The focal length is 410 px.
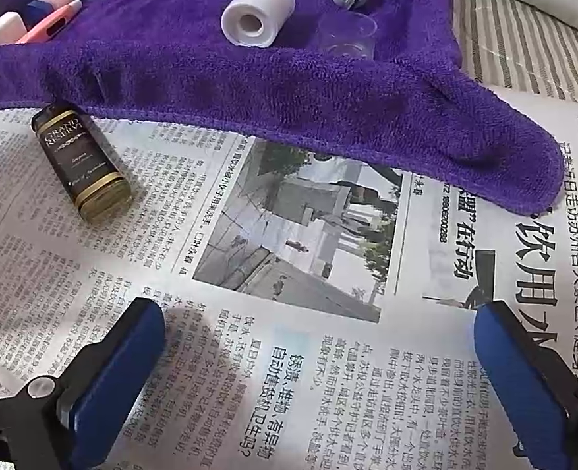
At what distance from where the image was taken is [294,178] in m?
0.15

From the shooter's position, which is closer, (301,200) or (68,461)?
(68,461)

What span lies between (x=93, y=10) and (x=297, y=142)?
8.41 inches

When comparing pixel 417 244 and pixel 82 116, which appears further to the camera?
pixel 82 116

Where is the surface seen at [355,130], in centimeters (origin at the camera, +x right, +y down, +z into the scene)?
(2.3, -3.7, 13.8)

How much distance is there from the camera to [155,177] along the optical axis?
6.04 inches

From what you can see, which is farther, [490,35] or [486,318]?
[490,35]

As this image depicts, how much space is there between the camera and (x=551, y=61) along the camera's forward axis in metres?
0.18

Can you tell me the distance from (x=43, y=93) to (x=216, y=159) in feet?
0.36

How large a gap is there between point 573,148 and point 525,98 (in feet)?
0.12

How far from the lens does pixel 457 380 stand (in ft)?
0.34

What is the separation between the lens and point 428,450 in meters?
0.09

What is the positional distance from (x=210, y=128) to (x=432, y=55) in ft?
0.31

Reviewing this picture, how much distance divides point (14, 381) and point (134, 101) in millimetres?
124

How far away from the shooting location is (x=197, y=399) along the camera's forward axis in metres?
0.11

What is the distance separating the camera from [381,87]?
122 mm

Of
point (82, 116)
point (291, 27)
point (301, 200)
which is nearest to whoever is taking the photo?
point (301, 200)

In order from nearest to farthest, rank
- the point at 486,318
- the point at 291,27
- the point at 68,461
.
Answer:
1. the point at 68,461
2. the point at 486,318
3. the point at 291,27

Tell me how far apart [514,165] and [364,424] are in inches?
3.78

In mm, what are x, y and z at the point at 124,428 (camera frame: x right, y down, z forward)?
(-48, 56, 100)

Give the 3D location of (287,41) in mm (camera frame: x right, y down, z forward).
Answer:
(-2, -98, 190)

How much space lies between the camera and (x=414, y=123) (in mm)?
127

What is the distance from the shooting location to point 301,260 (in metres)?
0.13
